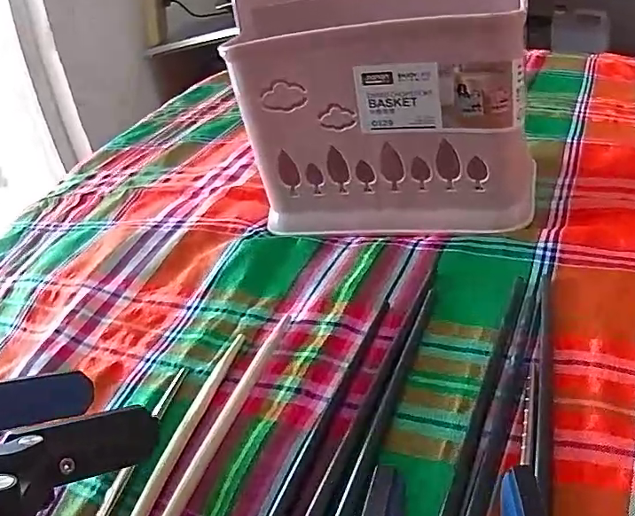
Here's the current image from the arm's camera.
In this photo, of pixel <384, 309> and pixel <221, 305>, the one closer to the camera is pixel <384, 309>.
From the viewpoint of this photo, pixel <579, 199> is 26.9 centimeters away.
Between pixel <454, 338> and pixel <317, 110>, the lens is nearest to pixel <454, 338>.
